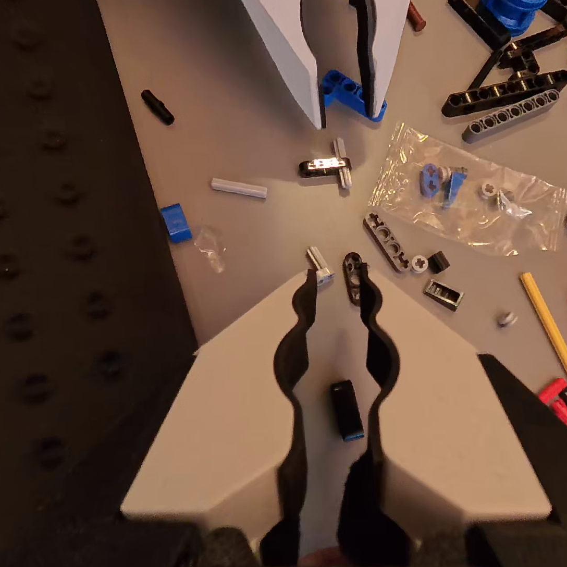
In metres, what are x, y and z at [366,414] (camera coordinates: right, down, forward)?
(0.036, 0.055, 0.164)

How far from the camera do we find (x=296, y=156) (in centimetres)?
19.6

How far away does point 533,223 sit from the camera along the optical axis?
185 millimetres

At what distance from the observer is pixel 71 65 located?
183 mm

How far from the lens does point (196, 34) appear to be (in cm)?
21.1

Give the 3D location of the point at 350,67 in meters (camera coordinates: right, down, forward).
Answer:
(0.035, -0.103, 0.210)

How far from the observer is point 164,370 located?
15.2 centimetres

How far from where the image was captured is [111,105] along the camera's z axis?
7.24 inches

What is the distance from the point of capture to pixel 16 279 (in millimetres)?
156

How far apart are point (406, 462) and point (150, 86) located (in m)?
0.194

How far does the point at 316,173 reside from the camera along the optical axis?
0.621ft

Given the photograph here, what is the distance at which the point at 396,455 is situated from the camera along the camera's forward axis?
0.068 m

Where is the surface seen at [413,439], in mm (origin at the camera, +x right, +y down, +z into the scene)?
(24, 28, 70)
